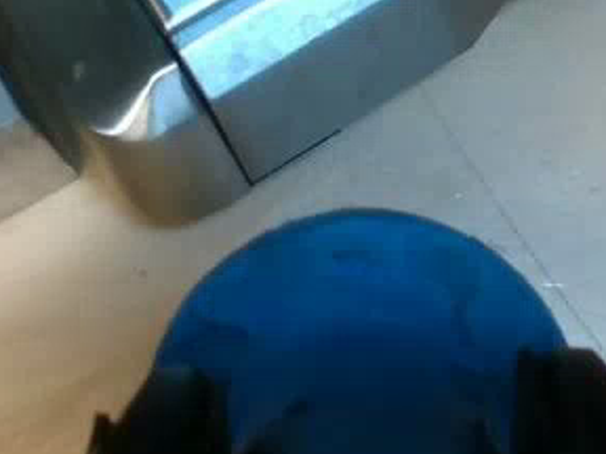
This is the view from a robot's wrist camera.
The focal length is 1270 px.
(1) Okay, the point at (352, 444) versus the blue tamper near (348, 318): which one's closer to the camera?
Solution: point at (352, 444)
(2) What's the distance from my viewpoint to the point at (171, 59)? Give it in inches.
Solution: 9
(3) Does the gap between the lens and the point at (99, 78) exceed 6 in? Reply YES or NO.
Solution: YES.
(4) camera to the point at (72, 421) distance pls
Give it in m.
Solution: 0.28
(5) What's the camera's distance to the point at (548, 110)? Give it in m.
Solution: 0.29
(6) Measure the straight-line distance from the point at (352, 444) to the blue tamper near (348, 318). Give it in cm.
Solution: 3
